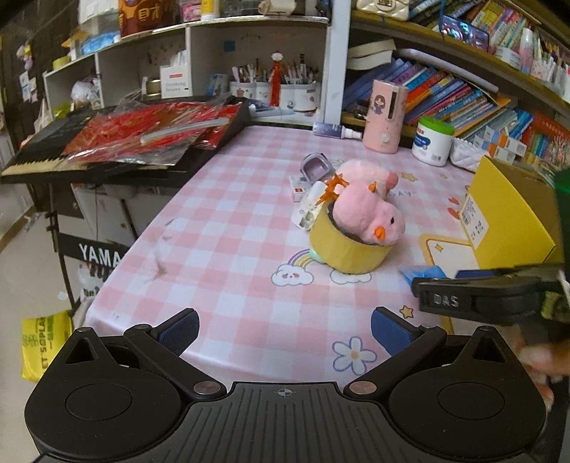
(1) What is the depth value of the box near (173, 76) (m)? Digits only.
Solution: 0.675
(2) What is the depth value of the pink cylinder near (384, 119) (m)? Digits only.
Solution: 0.519
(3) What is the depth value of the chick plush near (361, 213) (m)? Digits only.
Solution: 0.247
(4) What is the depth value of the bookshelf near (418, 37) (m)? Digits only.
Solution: 0.489
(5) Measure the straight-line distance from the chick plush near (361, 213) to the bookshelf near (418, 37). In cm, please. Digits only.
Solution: 65.2
